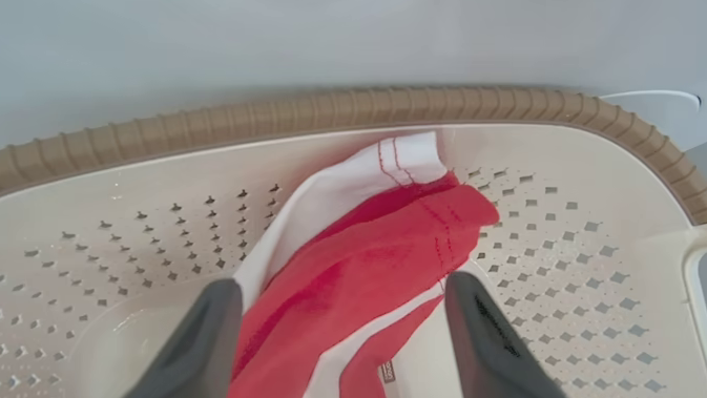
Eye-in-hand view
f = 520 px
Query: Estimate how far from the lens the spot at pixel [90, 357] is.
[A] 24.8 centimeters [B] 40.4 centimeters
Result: [A]
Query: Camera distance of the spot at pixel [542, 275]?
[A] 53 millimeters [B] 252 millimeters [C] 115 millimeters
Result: [B]
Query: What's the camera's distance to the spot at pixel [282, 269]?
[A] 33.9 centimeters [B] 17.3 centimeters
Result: [B]
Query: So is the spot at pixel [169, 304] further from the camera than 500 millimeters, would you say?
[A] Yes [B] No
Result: [B]
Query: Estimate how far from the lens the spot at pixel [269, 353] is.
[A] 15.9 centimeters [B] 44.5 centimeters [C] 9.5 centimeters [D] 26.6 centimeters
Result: [A]
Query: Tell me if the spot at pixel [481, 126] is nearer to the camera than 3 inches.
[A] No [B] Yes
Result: [A]
